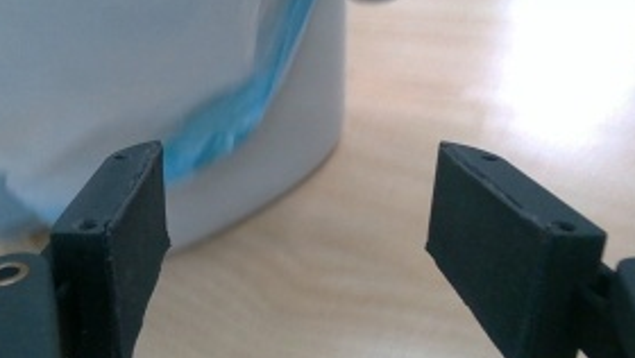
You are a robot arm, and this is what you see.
Which of pixel (37, 152) and pixel (94, 284) is the camera farther from?
Pixel (37, 152)
Where in the image do you see the liner bag, and how far from the camera (in centimeters)?
(37, 14), 12.4 cm
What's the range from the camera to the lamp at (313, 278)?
Not in the image
Can you tell how far pixel (525, 44) is from the camera?
35.1 cm
